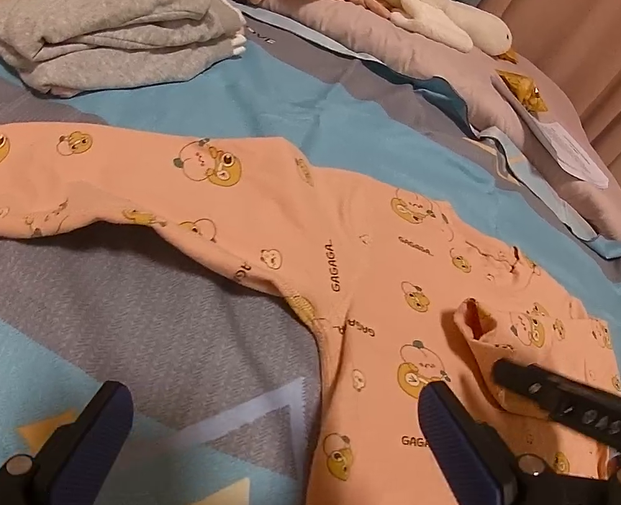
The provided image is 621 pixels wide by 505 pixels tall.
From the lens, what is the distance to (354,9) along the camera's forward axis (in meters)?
0.540

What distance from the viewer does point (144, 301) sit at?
0.182 meters

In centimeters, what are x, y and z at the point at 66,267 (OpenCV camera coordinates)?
(-12.8, 0.6, 17.1)

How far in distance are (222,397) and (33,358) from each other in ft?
0.308

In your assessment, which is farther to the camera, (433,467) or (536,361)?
(536,361)

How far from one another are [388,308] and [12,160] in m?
0.275

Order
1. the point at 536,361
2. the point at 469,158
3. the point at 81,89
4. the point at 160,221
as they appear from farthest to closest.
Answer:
the point at 469,158 → the point at 536,361 → the point at 81,89 → the point at 160,221

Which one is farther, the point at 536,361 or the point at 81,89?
the point at 536,361

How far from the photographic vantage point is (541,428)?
252 mm

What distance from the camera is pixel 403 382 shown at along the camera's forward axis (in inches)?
8.61

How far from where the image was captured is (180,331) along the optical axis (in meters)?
0.181

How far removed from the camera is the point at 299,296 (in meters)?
0.215

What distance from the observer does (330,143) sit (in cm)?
34.1

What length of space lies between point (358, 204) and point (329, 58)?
30.2 cm

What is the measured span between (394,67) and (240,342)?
50.6 cm

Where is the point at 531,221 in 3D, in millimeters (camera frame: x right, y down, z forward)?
(307, -48, 465)

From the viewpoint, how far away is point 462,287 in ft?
1.004

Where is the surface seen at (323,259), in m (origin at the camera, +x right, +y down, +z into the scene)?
(0.008, 0.005, 0.246)

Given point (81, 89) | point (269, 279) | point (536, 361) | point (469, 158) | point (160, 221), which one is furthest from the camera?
point (469, 158)

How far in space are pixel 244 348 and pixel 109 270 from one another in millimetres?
84

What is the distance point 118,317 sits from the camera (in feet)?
0.557

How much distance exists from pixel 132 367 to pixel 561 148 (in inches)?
34.01

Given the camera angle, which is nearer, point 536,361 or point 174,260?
point 174,260
